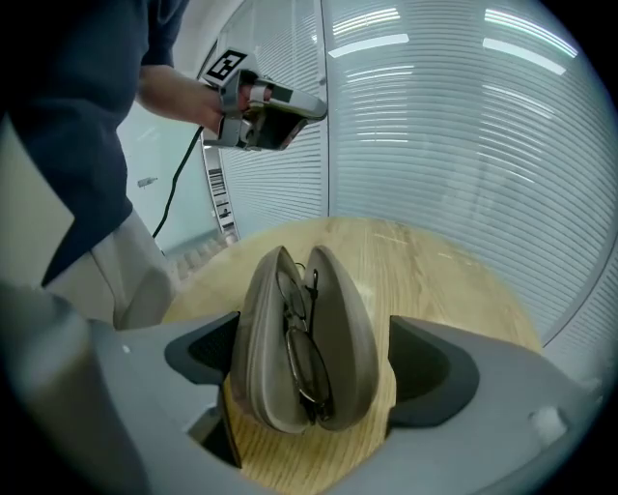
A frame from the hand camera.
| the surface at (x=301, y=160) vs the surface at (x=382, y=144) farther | The surface at (x=301, y=160). |
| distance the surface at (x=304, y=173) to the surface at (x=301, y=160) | 0.055 metres. |
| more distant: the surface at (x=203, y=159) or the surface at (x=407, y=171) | The surface at (x=203, y=159). |
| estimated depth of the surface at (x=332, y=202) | 0.558 metres. |
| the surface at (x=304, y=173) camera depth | 0.588 metres. |
